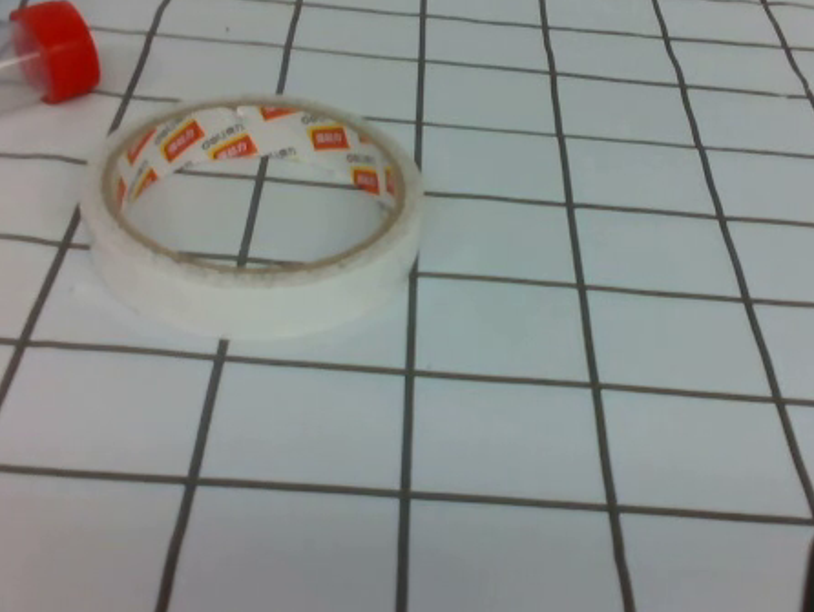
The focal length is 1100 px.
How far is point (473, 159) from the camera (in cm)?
36.4
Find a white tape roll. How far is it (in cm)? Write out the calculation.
Pixel: (190, 295)
Edges: (83, 216), (420, 216)
Size in pixels = 420 - 83 = 337 px
Actual size ≈ 8.9 cm
Depth = focal length * actual size / size in pixels = 1100 * 8.9 / 337 = 29.1 cm
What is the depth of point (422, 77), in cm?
39.9
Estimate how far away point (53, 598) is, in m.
0.224
